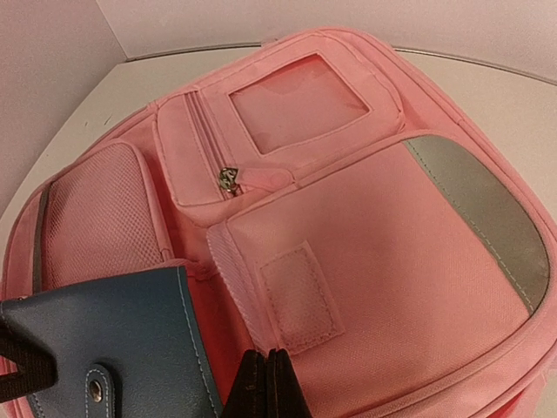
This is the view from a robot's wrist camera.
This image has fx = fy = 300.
How far is point <488, 250> from me, looking through this camera? -> 108 mm
Checking: how far is point <488, 250> from point <32, 238>? -> 264 mm
Identify the one closer to the camera: point <469, 230> or point <426, 124>. -> point <469, 230>
Please verify whether the lens is less than 200 mm from point <406, 386>. (Y/N) -> Y
Point <32, 238> is how far from the camera? -> 159 mm
Which of point <477, 81> or point <150, 299> is the shorter distance from the camera? -> point <150, 299>
